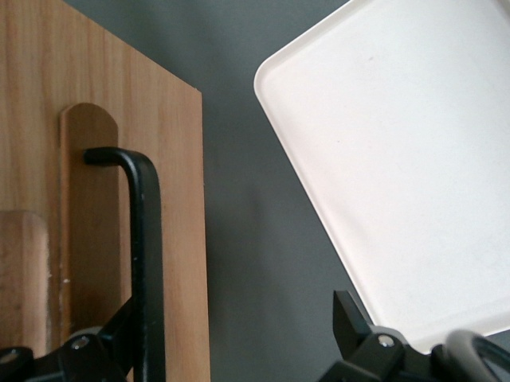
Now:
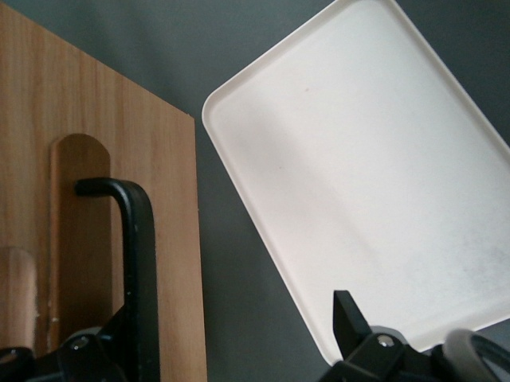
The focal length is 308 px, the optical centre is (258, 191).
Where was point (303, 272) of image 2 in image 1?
[359, 249]
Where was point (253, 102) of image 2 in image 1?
[310, 70]
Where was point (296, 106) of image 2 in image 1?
[359, 76]
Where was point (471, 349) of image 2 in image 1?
on the gripper
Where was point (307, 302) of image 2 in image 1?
[362, 279]
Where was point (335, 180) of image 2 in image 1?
[398, 155]
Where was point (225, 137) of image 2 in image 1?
[278, 107]
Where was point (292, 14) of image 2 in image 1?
out of view
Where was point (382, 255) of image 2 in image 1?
[447, 234]
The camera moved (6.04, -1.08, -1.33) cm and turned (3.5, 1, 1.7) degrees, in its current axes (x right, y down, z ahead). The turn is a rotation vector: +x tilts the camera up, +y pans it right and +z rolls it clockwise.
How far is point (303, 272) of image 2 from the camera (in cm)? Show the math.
Same point in image 1: (359, 249)
Lens distortion: small
With the camera's turn undone = (359, 249) rotated by (-3.5, -1, -1.7) degrees = (356, 265)
Disparity in x = 356 - 303 = 53 px
Pixels from centre = 356 - 258 = 98 px
Depth = (focal length * move right - pixels from centre * move ahead) / disparity = (308 * 6.04 - 98 * (-1.33)) / 53 = (1860.32 - (-130.34)) / 53 = 1990.66 / 53 = 37.6 cm
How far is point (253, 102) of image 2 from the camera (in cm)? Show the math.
Same point in image 1: (310, 70)
Lens distortion: small
With the camera's turn undone = (310, 70) rotated by (-3.5, -1, -1.7) degrees = (300, 90)
Disparity in x = 300 - 253 = 47 px
Pixels from centre = 300 - 258 = 42 px
Depth = (focal length * move right - pixels from centre * move ahead) / disparity = (308 * 6.04 - 42 * (-1.33)) / 47 = (1860.32 - (-55.86)) / 47 = 1916.18 / 47 = 40.8 cm
